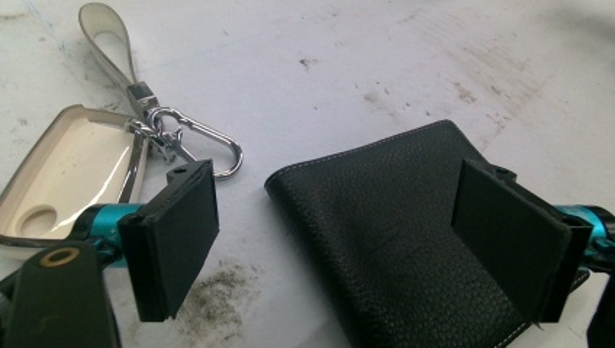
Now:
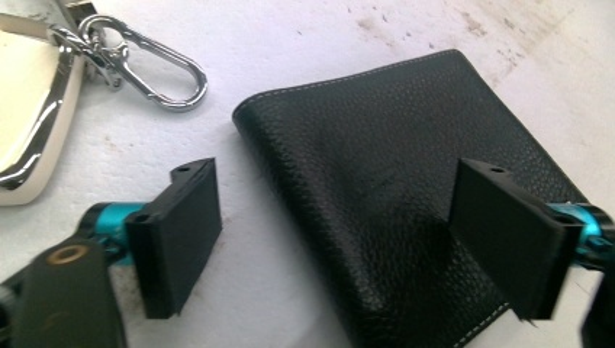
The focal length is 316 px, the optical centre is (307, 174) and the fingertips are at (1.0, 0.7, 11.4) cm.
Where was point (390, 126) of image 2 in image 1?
[394, 190]
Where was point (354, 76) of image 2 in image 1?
[363, 147]
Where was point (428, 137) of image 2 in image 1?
[426, 198]
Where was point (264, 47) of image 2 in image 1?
[287, 121]
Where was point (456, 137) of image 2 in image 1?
[450, 197]
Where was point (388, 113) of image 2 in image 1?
[391, 179]
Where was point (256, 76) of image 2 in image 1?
[281, 147]
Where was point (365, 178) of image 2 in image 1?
[374, 235]
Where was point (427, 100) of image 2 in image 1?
[424, 166]
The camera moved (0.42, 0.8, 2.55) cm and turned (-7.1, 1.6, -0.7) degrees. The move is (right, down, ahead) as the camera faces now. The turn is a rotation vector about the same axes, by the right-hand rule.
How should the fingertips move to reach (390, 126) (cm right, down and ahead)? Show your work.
In image 1: (394, 190)
Lens distortion: small
Corrected for the turn = (394, 190) rotated by (7.1, -1.6, 0.7) degrees = (385, 152)
Parallax in y = 152 − 126 = 26 px
Pixels from centre = 152 − 174 = -22 px
Depth = (focal length × move down − pixels from centre × move ahead) ÷ parallax = (316 × 0.8 − (-22) × 2.55) ÷ 26 = (252.8 − (-56.1)) ÷ 26 = 308.9 ÷ 26 = 11.9 cm
Right of the camera = (x − centre x) × depth ÷ focal length = (390 − 307) × 11.9 ÷ 316 = 3.1 cm
Down from the camera = (y − centre y) × depth ÷ focal length = (126 − 174) × 11.9 ÷ 316 = -1.8 cm
From the fingertips = (right, down, depth) − fingertips = (3.1, -1.8, 11.9) − (1.0, 0.7, 11.4) = (2.1, -2.5, 0.5) cm
Would closing now pinch that exact spot? no
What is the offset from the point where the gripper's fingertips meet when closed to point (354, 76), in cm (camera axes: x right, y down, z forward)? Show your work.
In image 1: (363, 147)
Lens distortion: small
Corrected for the turn = (363, 147) rotated by (7.1, -1.6, 0.7) degrees = (355, 108)
Parallax in y = 108 − 76 = 32 px
Pixels from centre = 108 − 174 = -66 px
Depth = (focal length × move down − pixels from centre × move ahead) ÷ parallax = (316 × 0.8 − (-66) × 2.55) ÷ 32 = (252.8 − (-168.3)) ÷ 32 = 421.1 ÷ 32 = 13.2 cm
Right of the camera = (x − centre x) × depth ÷ focal length = (354 − 307) × 13.2 ÷ 316 = 2.0 cm
Down from the camera = (y − centre y) × depth ÷ focal length = (76 − 174) × 13.2 ÷ 316 = -4.1 cm
From the fingertips = (right, down, depth) − fingertips = (2.0, -4.1, 13.2) − (1.0, 0.7, 11.4) = (1.0, -4.8, 1.8) cm
Would closing now pinch that exact spot? no
